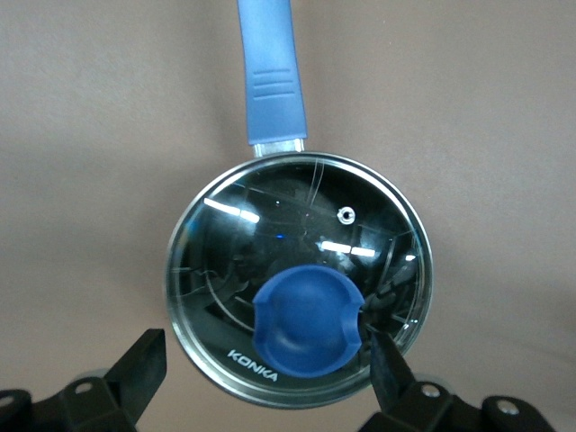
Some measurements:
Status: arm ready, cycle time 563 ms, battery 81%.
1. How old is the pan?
Can't tell from the photo.
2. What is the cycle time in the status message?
The cycle time is 563 ms.
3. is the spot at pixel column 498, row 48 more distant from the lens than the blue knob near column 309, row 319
yes
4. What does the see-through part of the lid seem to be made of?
Clear glass
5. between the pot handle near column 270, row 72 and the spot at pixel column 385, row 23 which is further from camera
spot at pixel column 385, row 23
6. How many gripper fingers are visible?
There are two gripper fingers visible.
